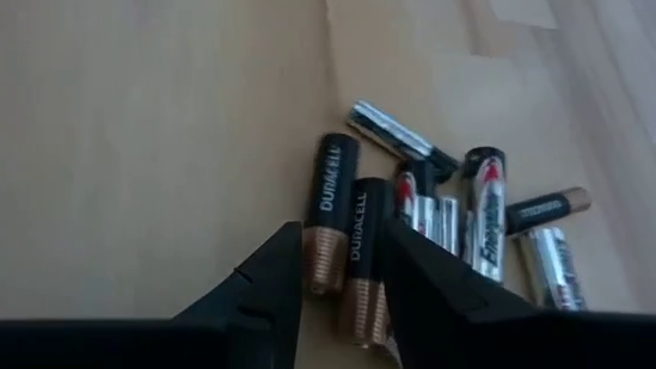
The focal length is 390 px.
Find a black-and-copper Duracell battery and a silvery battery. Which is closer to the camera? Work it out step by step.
Black-and-copper Duracell battery: at (326, 222), depth ≈ 11.2 cm
Silvery battery: at (545, 248), depth ≈ 13.5 cm
Compare the depths: 11.2 < 13.5
Closer: black-and-copper Duracell battery
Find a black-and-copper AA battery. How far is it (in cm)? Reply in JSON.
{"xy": [547, 208], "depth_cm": 14.3}
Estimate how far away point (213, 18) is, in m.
0.15
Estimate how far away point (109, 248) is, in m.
0.10
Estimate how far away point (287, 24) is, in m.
0.15
